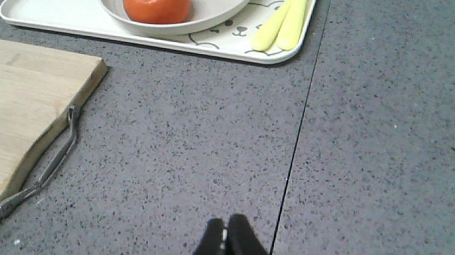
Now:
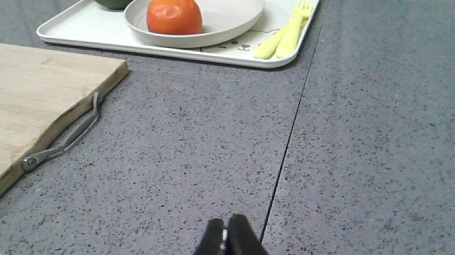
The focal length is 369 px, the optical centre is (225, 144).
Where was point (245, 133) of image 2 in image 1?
[241, 161]
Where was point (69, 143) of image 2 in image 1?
[46, 178]
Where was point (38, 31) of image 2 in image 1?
[1, 11]
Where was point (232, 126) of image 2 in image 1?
[226, 151]
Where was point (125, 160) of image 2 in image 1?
[109, 199]
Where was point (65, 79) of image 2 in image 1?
[36, 87]
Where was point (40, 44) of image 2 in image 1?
[5, 27]
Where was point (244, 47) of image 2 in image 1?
[240, 31]
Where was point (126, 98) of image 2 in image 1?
[106, 109]
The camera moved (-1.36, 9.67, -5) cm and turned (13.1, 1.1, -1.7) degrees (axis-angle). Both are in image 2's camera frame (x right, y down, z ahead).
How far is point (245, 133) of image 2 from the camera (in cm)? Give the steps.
Match in image 1: (241, 161)
Lens distortion: small
Without the rotation = (241, 161) rotated by (-13.1, -1.1, 1.7) degrees = (233, 248)
Shift in y = 248 − 133 = 115 px
Pixels from centre = 248 − 144 = 104 px
Depth = (focal length × move down − pixels from centre × move ahead) / shift = (369 × 9.67 − 104 × (-5)) / 115 = (3568.23 − (-520)) / 115 = 4088.23 / 115 = 35.5 cm
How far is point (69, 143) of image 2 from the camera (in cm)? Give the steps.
Match in image 1: (46, 178)
Lens distortion: small
Without the rotation = (46, 178) rotated by (-13.1, -1.1, 1.7) degrees = (26, 261)
Shift in y = 261 − 143 = 118 px
Pixels from centre = 261 − 144 = 117 px
Depth = (focal length × move down − pixels from centre × move ahead) / shift = (369 × 9.67 − 117 × (-5)) / 118 = (3568.23 − (-585)) / 118 = 4153.23 / 118 = 35.2 cm
